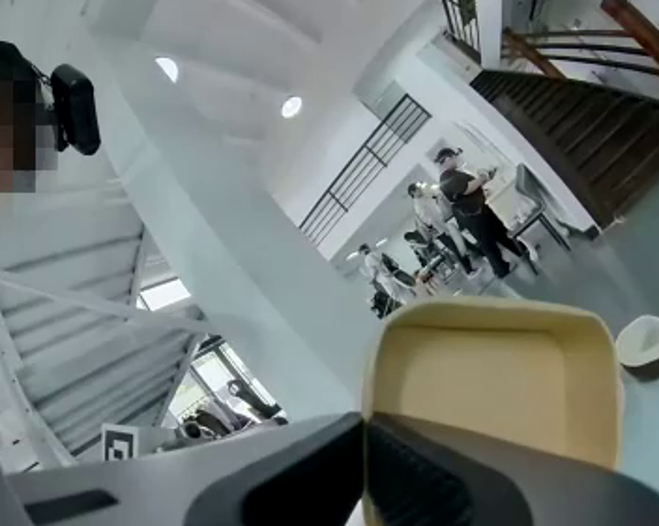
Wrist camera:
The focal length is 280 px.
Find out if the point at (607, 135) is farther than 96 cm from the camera Yep
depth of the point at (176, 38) 349.2 cm
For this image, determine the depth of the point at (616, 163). 158.9 cm
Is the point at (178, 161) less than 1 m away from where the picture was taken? Yep
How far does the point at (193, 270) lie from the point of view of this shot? 64.4 cm
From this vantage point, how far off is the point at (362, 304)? 71.6 cm
